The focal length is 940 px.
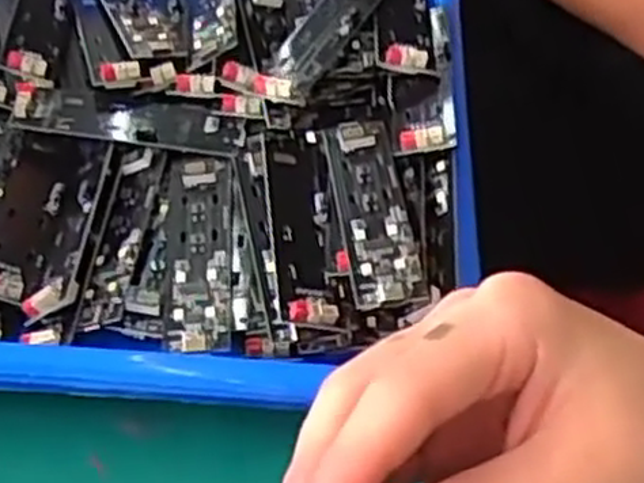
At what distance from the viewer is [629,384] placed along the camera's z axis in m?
0.249

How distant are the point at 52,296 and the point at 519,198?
41.7 cm

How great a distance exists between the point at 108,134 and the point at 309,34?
0.091 m

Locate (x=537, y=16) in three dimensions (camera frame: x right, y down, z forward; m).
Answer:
(0.133, -0.139, 0.630)

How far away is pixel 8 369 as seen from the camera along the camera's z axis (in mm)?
299

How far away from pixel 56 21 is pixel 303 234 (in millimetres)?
167

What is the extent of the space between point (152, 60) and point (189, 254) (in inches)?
3.55

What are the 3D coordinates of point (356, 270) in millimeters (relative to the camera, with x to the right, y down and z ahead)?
(11, 10, 323)

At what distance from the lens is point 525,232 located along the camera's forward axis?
0.677 meters

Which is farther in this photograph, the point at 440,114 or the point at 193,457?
the point at 440,114

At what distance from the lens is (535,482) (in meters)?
0.236

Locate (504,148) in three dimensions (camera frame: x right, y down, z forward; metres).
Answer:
(0.119, -0.060, 0.651)

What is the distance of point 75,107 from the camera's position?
377mm

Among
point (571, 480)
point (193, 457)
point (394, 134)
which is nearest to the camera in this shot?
point (571, 480)

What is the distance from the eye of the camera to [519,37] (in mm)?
633

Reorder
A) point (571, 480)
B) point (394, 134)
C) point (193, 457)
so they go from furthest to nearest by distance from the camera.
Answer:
1. point (394, 134)
2. point (193, 457)
3. point (571, 480)

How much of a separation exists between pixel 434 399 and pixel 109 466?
0.141 metres

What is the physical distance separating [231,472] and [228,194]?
105 millimetres

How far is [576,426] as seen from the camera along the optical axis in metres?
0.241

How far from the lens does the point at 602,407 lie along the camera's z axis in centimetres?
24.4

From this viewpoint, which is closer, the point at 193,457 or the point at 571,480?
the point at 571,480

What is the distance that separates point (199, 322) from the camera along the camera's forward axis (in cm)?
31.9
